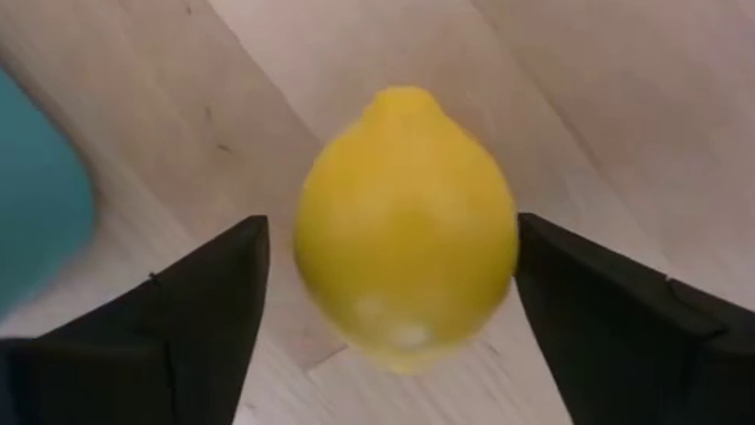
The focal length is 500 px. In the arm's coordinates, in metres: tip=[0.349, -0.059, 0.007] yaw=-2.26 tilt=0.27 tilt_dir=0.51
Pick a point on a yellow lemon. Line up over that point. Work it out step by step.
Yellow lemon: pixel (405, 227)
Spot straight below the gripper: (388, 233)
Error right in the picture ≈ 0.006 m
Error up in the picture ≈ 0.010 m
Picture right, in the arm's axes = (cos(yaw), sin(yaw)) = (cos(-2.26), sin(-2.26)) = (-0.636, -0.772)
Picture up, in the arm's axes = (-sin(yaw), cos(yaw)) = (0.772, -0.636)
Move = error right * picture right + error up * picture up = 0.006 * (-0.636, -0.772) + 0.010 * (0.772, -0.636) = (0.004, -0.011) m
Target = tip + move = (0.349, -0.059) + (0.004, -0.011) = (0.353, -0.070) m
Distance to move = sqrt(0.004^2 + (-0.011)^2) = 0.012 m
Already lined up (within 0.02 m)? 0.012 < 0.02, so yes
